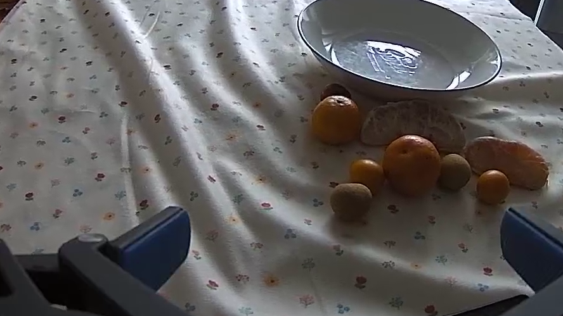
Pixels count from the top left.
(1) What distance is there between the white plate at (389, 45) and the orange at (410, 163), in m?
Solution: Best guess: 0.211 metres.
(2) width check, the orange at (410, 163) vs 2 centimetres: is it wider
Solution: yes
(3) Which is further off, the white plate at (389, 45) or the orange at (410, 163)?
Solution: Farther: the white plate
